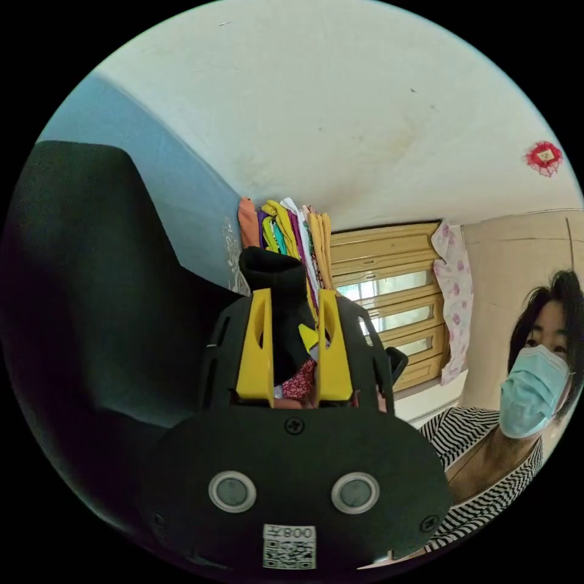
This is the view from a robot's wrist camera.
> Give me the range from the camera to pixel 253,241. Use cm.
about 63.2 cm
